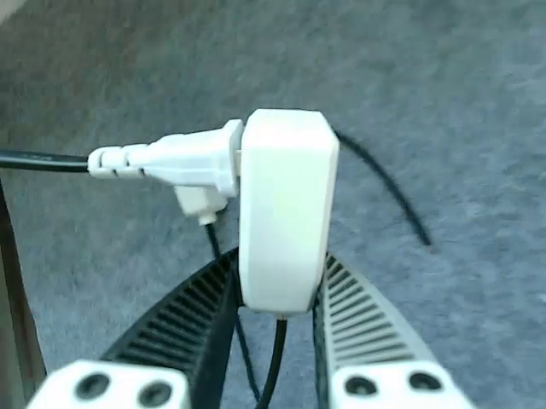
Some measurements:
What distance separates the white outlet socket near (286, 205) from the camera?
Its depth is about 0.10 m.
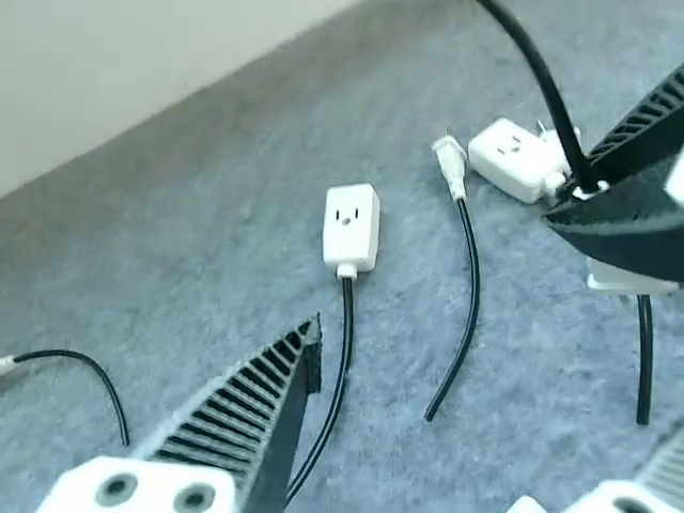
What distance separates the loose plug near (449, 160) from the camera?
Its depth is about 0.28 m.
